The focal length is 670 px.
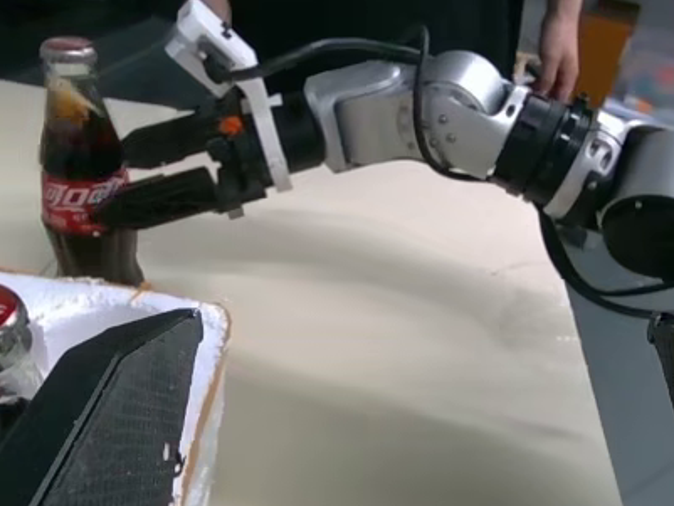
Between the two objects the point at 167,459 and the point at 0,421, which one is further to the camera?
the point at 0,421

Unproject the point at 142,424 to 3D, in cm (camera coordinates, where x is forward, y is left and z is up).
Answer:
(7.9, 2.3, -2.0)

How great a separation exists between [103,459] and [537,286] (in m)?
0.511

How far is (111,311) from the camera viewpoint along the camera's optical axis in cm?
30.1

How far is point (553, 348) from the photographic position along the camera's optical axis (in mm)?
472

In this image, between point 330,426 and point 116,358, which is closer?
point 116,358

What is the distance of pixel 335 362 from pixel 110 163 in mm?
181

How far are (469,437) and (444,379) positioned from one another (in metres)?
0.051

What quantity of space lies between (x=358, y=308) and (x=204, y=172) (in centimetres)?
15.6

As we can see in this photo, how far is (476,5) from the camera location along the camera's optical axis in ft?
2.980

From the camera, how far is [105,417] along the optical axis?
0.227 ft

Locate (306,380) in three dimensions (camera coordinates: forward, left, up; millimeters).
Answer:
(411, 19, -79)

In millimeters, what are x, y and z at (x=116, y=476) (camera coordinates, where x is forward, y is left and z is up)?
(72, 24, -24)

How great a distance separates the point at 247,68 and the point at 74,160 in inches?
4.30

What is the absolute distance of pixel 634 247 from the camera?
0.368 meters

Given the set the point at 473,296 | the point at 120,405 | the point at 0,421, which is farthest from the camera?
the point at 473,296

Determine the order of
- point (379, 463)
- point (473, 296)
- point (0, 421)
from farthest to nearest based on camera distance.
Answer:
point (473, 296) > point (379, 463) > point (0, 421)

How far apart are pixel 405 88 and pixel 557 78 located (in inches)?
27.18

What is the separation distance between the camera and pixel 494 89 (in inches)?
14.85

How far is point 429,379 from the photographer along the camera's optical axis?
0.427 meters

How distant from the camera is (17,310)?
0.177 metres

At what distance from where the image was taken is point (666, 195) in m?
0.339

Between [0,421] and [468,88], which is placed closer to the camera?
[0,421]
